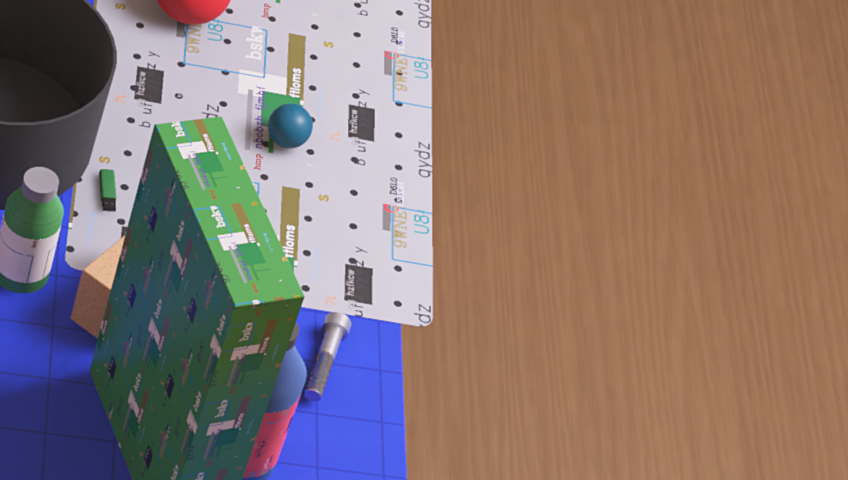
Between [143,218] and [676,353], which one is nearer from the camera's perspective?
[143,218]

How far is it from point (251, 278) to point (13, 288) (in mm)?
410

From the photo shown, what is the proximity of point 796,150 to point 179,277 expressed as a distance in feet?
6.84

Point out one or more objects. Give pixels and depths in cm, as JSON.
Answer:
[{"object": "box", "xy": [194, 311], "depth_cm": 217.8}, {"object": "plug", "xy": [107, 189], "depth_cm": 256.2}]

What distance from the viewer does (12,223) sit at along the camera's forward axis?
2.41 meters

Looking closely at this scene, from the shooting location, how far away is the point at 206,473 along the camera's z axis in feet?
7.43

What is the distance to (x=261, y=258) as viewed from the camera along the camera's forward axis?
213.8 centimetres

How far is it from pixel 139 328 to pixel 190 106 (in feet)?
1.39

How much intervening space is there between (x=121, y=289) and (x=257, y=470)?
19.5 cm

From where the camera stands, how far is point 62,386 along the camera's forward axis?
2.41 meters

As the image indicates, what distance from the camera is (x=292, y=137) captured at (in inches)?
103.87

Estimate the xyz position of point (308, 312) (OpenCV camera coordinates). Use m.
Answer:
(-0.104, 0.065, 2.536)

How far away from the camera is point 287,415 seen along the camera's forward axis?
232.9cm

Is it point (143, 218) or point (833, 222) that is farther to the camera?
point (833, 222)

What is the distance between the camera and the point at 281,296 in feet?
6.95

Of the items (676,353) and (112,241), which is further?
(676,353)

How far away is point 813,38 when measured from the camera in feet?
14.18

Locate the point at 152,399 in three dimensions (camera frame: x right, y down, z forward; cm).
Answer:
(-22.2, 13.0, 229.1)
